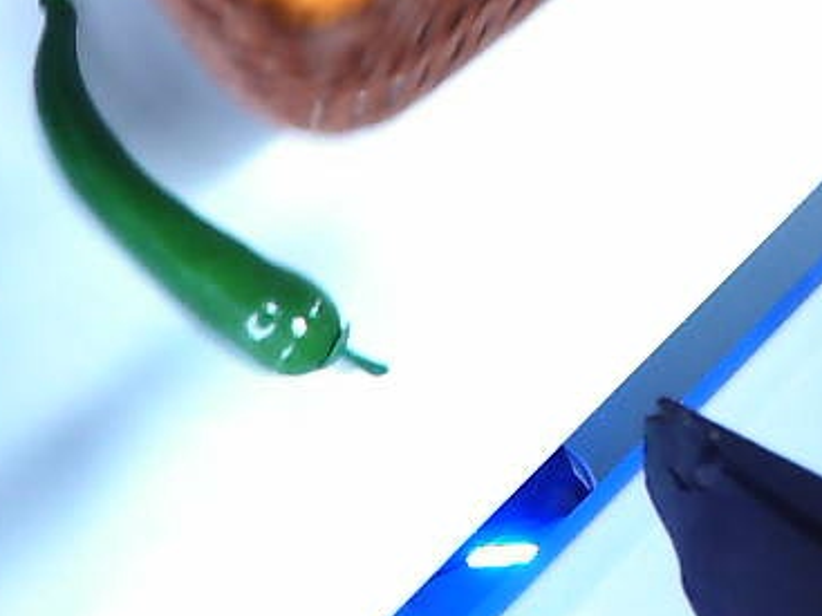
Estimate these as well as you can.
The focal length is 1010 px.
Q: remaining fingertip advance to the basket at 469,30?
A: approximately 0.151 m
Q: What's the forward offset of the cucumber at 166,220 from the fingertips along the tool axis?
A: approximately 0.175 m
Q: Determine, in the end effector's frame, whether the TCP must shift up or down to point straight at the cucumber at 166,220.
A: down
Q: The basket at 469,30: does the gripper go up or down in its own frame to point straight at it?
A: up
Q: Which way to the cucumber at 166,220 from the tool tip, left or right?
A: left
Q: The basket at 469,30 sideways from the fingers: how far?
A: right by 0.042 m
